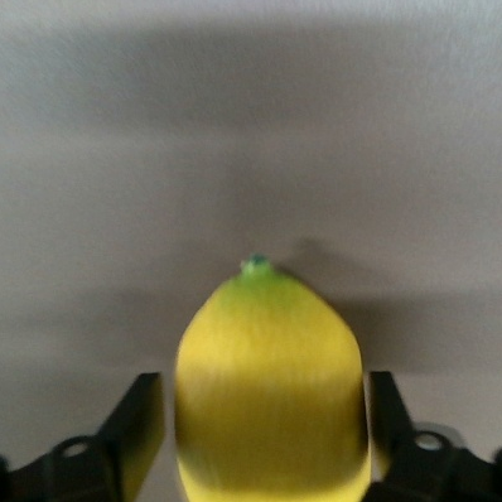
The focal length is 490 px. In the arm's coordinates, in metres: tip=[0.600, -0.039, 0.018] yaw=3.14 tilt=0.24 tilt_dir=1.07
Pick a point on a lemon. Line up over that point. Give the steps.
Lemon: pixel (271, 433)
Spot straight below the gripper: (266, 389)
Offset right in the image ≈ 0.009 m
Offset up in the image ≈ 0.017 m, after correcting for the viewing angle (in raw pixels, the point is below the landing spot)
Image right, in the arm's axes = (cos(yaw), sin(yaw)) = (cos(3.14), sin(3.14)) = (-1.000, 0.002)
Image up, in the arm's axes = (-sin(yaw), cos(yaw)) = (-0.002, -1.000)
Move = offset right * image right + offset up * image up = 0.009 * (-1.000, 0.002) + 0.017 * (-0.002, -1.000) = (-0.009, -0.017) m
New position = tip + move = (0.600, -0.039) + (-0.009, -0.017) = (0.591, -0.056) m
Distance to move = sqrt((-0.009)^2 + (-0.017)^2) = 0.019 m
Lined up to begin with (within 0.02 m)? 0.019 < 0.02, so yes
